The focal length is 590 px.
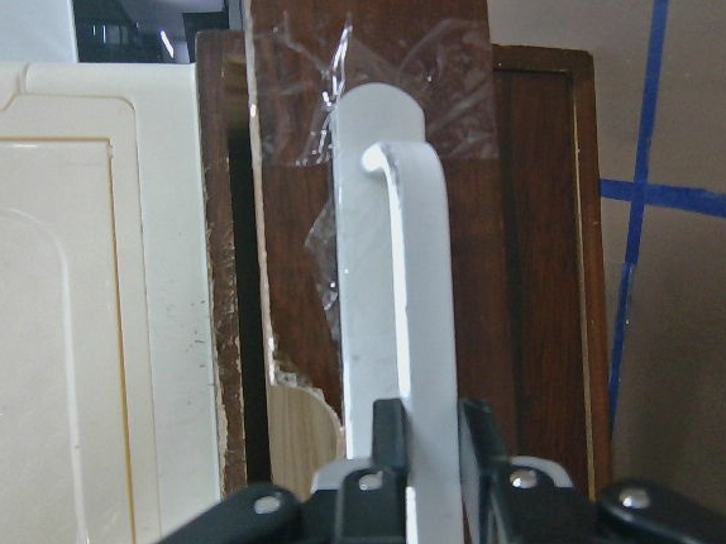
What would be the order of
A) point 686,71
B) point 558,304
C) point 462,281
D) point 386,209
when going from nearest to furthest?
point 386,209 < point 462,281 < point 686,71 < point 558,304

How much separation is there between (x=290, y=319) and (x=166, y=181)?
0.128 metres

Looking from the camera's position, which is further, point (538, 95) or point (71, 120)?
point (538, 95)

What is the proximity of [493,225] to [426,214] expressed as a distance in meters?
0.066

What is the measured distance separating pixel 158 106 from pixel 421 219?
0.183 metres

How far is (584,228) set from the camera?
319 mm

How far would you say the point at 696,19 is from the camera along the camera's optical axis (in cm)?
24.9

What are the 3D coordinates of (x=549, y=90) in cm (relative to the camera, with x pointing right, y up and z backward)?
(10.1, 9.8, -31.6)

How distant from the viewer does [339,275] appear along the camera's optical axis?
176 mm

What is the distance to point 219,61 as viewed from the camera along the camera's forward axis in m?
0.280

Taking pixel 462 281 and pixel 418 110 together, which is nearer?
pixel 418 110

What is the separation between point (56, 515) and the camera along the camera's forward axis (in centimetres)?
27.3

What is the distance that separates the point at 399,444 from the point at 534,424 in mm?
208

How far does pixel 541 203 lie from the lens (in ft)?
1.026

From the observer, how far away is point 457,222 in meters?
0.201

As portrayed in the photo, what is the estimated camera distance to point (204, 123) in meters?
0.279

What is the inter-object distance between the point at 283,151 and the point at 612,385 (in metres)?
0.233

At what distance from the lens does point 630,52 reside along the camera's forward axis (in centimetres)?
29.1

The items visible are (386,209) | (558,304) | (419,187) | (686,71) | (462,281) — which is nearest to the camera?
(419,187)

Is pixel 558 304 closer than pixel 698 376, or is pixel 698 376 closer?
pixel 698 376

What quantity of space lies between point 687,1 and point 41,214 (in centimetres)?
30.1

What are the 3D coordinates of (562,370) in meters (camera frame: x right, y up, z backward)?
(0.107, -0.053, -0.314)

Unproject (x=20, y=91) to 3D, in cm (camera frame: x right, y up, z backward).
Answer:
(-15.1, 8.0, -26.8)
